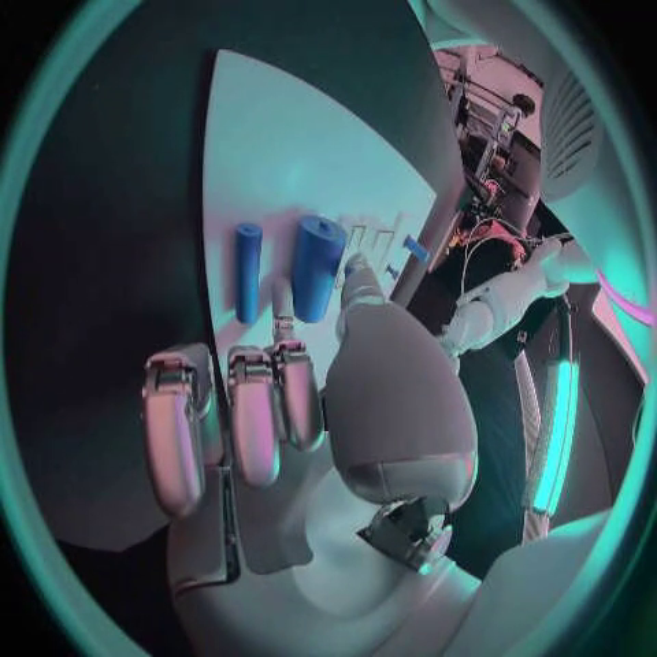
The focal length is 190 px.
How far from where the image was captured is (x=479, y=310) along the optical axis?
36.0cm

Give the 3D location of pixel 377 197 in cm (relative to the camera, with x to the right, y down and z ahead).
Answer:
(5.3, -10.5, 16.6)

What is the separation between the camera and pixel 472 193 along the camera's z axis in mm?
490

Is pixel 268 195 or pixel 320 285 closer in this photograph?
pixel 268 195

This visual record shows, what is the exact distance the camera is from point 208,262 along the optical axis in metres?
0.087

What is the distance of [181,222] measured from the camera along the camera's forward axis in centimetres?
6.8

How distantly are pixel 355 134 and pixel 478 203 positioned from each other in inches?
29.40

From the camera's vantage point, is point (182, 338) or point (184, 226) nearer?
point (184, 226)

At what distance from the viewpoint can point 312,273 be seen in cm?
12.0

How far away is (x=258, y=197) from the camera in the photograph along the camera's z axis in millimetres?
88

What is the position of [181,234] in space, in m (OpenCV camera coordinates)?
(-0.072, -0.037, 0.071)

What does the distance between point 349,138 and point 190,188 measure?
106mm

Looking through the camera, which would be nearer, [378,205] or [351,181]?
[351,181]

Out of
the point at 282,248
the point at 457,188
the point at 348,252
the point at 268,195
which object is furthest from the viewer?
the point at 457,188

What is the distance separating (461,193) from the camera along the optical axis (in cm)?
47.1

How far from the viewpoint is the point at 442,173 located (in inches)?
10.29

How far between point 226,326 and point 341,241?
0.091 metres

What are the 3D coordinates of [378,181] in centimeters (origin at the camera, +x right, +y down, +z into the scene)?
(5.2, -11.3, 15.3)

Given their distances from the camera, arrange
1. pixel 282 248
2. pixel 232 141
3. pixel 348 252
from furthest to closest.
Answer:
pixel 348 252
pixel 282 248
pixel 232 141

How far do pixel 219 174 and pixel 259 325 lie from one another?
3.75 inches

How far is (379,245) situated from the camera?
0.185 m

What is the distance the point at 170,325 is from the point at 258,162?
0.300 feet

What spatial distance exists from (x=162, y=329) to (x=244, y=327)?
0.060m
